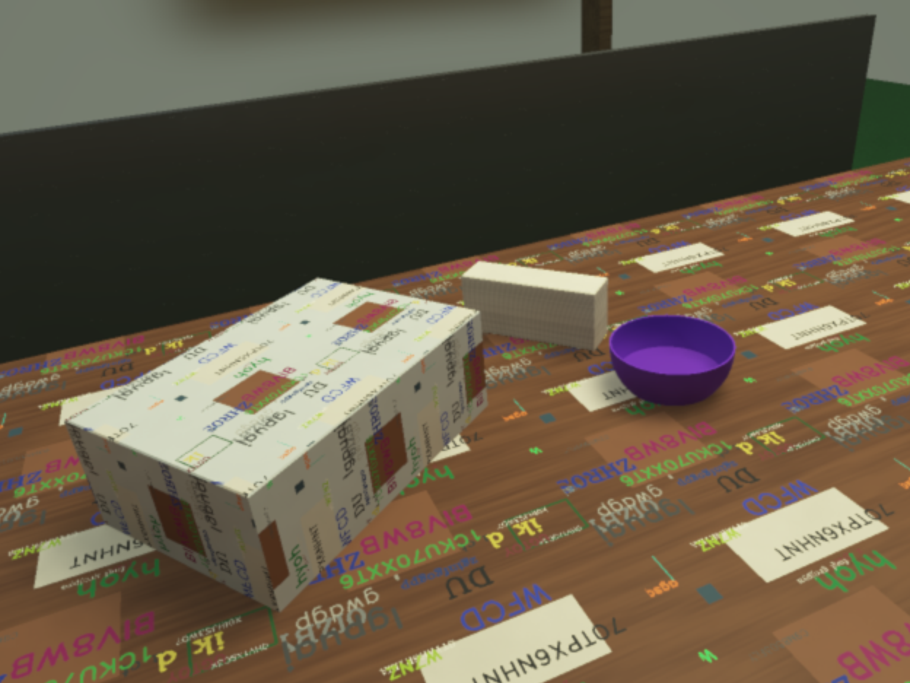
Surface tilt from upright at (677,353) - 88°
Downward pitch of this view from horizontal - 28°
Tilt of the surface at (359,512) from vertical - 0°
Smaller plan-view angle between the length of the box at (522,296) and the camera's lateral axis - 28°
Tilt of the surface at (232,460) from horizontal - 0°
